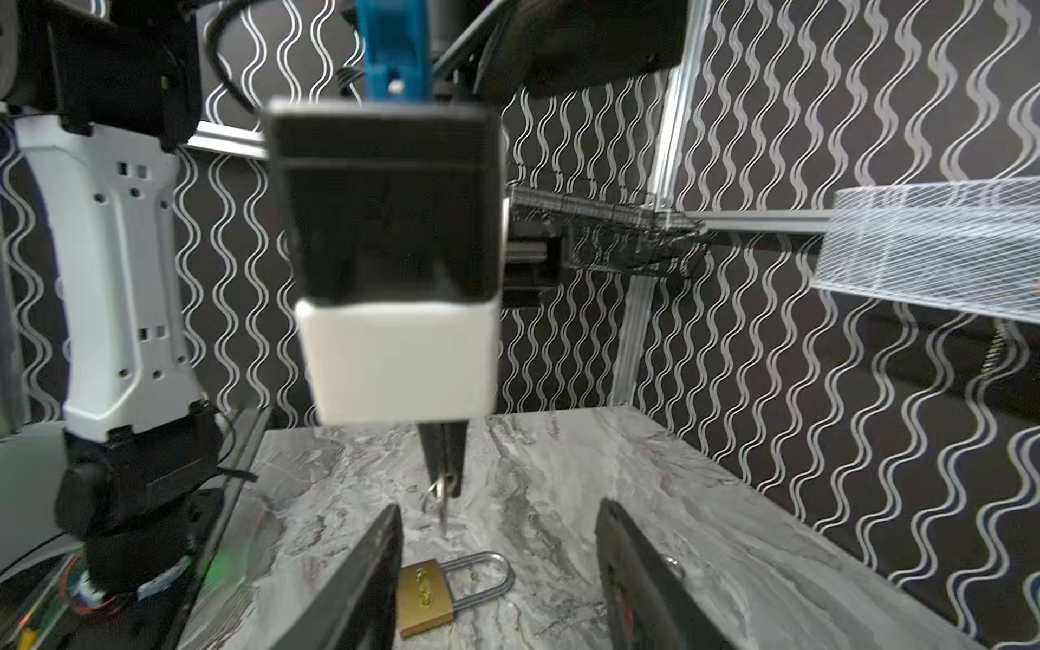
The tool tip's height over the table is 245 millimeters.
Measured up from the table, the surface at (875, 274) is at 324 millimeters.
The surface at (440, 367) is 294 millimeters above the table.
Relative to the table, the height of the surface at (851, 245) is 350 millimeters.
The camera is 313 millimeters above the table.
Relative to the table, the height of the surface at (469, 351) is 297 millimeters.
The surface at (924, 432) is 159 millimeters above the table.
